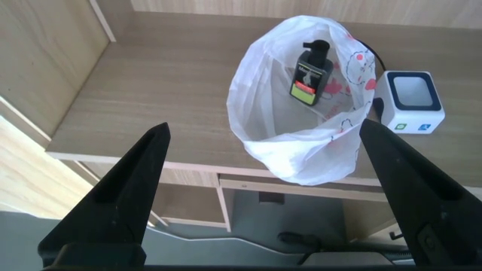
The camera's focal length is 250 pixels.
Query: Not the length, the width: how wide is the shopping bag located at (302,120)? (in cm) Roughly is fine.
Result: roughly 25 cm
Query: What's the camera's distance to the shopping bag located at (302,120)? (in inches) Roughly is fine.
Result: roughly 19 in
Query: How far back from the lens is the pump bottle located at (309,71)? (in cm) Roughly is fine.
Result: roughly 45 cm
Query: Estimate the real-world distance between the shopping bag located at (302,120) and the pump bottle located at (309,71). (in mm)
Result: roughly 94 mm
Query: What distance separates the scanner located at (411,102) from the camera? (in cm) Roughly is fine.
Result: roughly 45 cm
